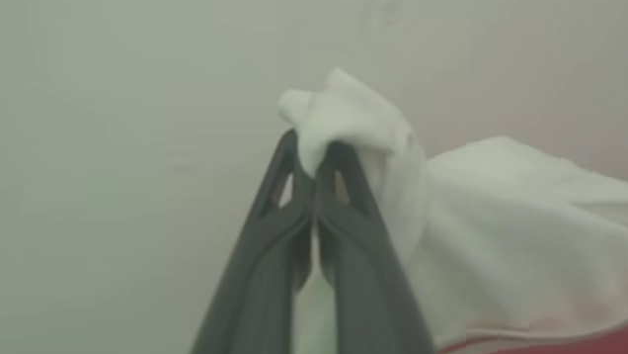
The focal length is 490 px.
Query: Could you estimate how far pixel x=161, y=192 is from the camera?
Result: The distance from the camera to pixel x=161, y=192 is 12.0 in.
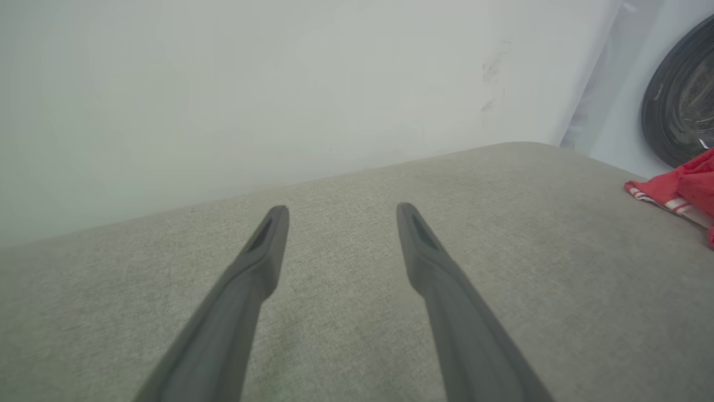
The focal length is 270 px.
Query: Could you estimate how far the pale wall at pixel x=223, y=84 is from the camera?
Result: The distance from the camera to the pale wall at pixel x=223, y=84 is 15.3 in.
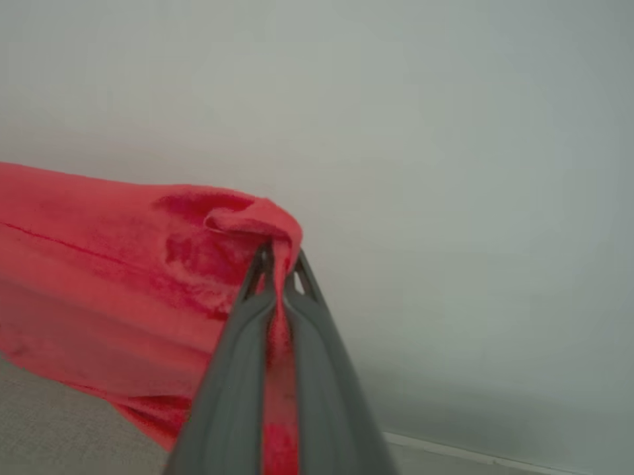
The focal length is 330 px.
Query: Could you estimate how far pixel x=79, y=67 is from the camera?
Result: The distance from the camera to pixel x=79, y=67 is 9.7 in.
